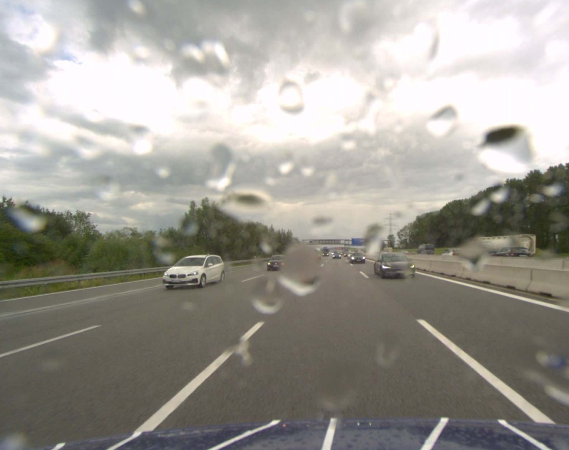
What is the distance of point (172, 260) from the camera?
112 feet

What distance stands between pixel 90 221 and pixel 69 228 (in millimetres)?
26754

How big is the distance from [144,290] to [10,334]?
8994 mm

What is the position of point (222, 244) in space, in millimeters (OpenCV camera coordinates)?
(-8231, 2786, 48202)

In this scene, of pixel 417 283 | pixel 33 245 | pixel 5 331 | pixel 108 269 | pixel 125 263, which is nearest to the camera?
pixel 5 331

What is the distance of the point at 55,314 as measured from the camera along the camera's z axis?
11120mm

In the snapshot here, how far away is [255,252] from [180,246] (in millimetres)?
24151

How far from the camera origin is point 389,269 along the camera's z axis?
19.4m

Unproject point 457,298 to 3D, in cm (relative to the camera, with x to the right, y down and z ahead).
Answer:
(573, 240, 985)

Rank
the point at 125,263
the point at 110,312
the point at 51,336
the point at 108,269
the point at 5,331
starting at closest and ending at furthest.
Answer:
the point at 51,336
the point at 5,331
the point at 110,312
the point at 108,269
the point at 125,263

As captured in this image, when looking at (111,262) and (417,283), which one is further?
(111,262)

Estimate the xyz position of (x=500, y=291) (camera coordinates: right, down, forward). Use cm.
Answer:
(826, 248, 1118)

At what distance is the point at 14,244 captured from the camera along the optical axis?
44486 mm

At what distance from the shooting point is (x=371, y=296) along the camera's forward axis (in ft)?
37.2

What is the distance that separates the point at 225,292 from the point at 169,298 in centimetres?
227

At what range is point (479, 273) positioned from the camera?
1385cm

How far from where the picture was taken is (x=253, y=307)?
1028 centimetres

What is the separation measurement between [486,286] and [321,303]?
8072mm

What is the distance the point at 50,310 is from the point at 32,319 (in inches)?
67.5

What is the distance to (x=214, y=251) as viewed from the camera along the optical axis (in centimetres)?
4899

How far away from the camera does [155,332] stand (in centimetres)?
757

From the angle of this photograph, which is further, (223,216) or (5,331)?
(223,216)

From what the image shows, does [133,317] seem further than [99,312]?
No
